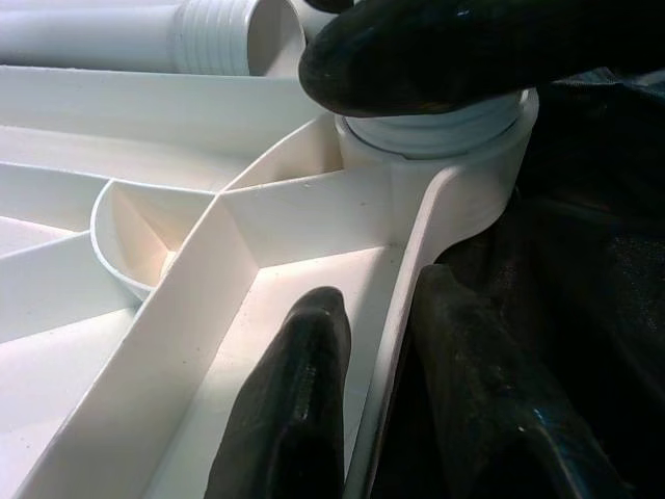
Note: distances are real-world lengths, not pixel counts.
The distance separating the point at (230, 353) and the point at (478, 117) is roughly 0.09 metres.
The distance separating the point at (100, 204) and the point at (271, 313) is roughly 0.06 metres.
The distance separating the point at (464, 206) and the point at (92, 236) is roughly 0.11 metres.
The scene depth at the point at (464, 206) is 0.11 metres.
Relative to the camera, the point at (478, 117) sits at a depth of 0.10 metres.
The picture puts the point at (92, 236) at a depth of 0.12 metres.
